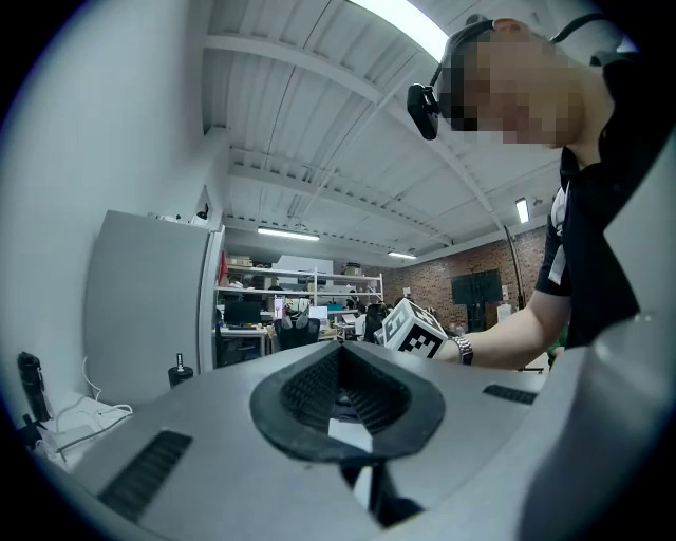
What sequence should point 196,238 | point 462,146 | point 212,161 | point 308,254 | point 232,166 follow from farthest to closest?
point 308,254
point 232,166
point 462,146
point 212,161
point 196,238

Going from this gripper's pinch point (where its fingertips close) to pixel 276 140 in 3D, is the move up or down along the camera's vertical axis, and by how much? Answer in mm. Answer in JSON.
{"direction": "up", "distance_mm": 1455}

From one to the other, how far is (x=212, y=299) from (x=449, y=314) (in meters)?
5.04

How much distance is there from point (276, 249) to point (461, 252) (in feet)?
16.07

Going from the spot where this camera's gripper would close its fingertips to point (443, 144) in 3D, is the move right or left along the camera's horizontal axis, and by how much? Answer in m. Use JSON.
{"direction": "right", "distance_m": 1.135}

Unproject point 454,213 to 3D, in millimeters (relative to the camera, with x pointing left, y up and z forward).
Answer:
(-2406, 1063, 2805)

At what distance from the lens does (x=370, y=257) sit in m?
4.83

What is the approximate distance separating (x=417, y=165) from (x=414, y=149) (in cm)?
28.1

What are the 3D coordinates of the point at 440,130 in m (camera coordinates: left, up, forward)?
(-1.114, 1.469, 1.247)

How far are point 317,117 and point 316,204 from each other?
1.54 meters

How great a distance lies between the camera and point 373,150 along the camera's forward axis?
164.7cm

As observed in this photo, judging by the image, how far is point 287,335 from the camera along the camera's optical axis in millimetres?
1604

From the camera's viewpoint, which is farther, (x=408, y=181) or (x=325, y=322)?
(x=325, y=322)

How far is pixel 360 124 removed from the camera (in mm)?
1304

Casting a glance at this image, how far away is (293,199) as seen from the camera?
2534 mm

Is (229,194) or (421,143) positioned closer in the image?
(421,143)

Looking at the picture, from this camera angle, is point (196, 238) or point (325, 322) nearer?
point (196, 238)

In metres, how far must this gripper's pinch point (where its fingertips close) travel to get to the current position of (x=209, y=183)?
1.79

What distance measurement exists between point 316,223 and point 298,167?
5.155 ft

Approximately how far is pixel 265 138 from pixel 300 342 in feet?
7.60

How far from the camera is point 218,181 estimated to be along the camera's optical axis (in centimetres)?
135.3

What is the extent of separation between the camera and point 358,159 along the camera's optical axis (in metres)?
1.78

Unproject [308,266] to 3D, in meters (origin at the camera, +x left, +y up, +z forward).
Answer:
(0.788, -0.043, 4.197)

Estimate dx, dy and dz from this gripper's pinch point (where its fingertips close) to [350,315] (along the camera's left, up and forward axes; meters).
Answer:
(-0.247, -1.058, 3.315)

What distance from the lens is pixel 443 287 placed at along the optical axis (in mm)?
4165

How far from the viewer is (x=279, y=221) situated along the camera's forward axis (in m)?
3.20

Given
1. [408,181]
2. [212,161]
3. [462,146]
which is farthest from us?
[408,181]
